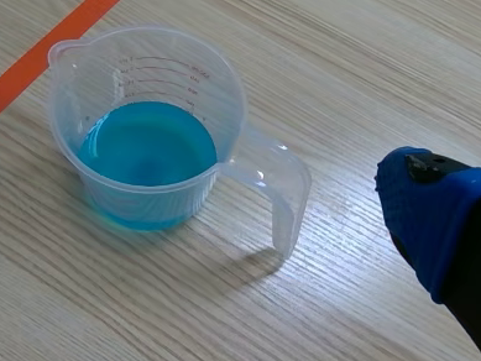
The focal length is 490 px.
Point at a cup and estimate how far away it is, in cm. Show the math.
Pixel: (142, 63)
Opposite edges: (159, 227), (195, 39)
Size in the image = sqrt((195 - 159)**2 + (227 - 39)**2) = 191 px
Physical size ~ 10.6 cm
Depth = focal length * physical size / size in the image = 490 * 10.6 / 191 = 27.2 cm
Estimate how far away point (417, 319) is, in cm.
29.4
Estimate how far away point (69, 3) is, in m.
0.37
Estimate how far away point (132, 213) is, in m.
0.25
